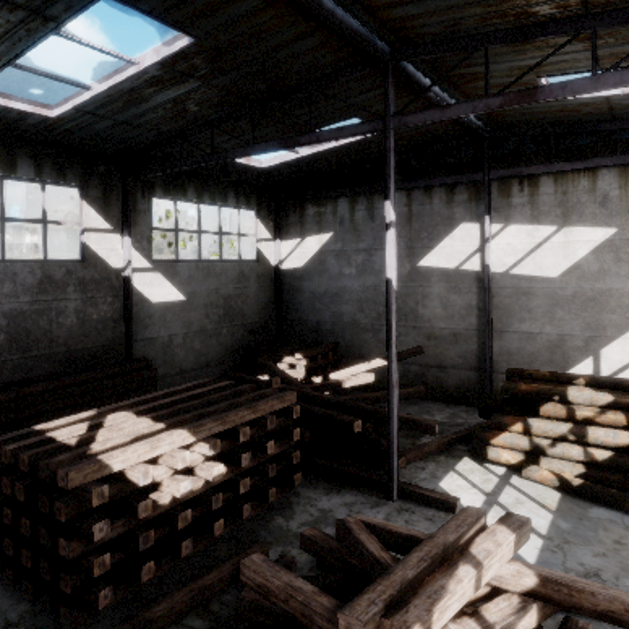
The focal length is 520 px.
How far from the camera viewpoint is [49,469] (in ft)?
21.6

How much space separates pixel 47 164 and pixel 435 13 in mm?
9429

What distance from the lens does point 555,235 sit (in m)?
16.3

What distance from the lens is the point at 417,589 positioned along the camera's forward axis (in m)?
4.68

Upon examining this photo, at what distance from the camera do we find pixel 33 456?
22.6 feet

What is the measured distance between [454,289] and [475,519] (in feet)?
40.8

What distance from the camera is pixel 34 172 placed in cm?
1174

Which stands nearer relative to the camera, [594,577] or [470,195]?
[594,577]

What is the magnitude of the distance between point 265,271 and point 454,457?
33.7 feet

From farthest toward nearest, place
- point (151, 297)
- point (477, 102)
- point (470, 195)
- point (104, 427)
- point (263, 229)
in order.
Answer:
point (263, 229) → point (470, 195) → point (151, 297) → point (477, 102) → point (104, 427)

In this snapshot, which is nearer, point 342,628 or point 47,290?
point 342,628

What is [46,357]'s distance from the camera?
12326 mm

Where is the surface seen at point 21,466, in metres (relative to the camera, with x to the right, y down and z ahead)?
(-4.13, 2.13, 6.91)

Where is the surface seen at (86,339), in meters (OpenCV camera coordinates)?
(-6.19, 0.68, 13.35)

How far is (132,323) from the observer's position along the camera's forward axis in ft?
47.2

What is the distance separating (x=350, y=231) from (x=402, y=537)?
14.4 m

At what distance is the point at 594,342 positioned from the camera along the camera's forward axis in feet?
52.8

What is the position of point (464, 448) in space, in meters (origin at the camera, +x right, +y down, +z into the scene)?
(3.60, 3.28, 13.96)

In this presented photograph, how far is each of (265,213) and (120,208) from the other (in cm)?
720

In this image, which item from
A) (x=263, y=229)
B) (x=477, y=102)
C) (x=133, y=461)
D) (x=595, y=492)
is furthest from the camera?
(x=263, y=229)

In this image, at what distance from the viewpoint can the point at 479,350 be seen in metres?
17.6

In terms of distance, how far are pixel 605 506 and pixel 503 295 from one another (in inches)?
293

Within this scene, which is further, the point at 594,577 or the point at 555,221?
the point at 555,221
